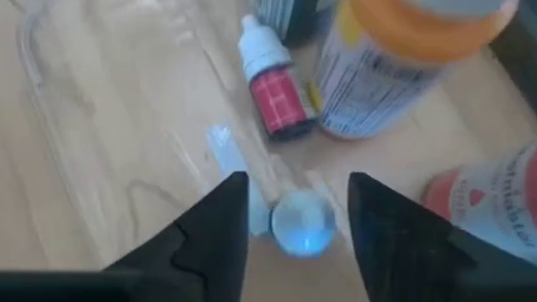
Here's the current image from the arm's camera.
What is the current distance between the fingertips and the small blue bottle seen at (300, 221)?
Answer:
0.005m
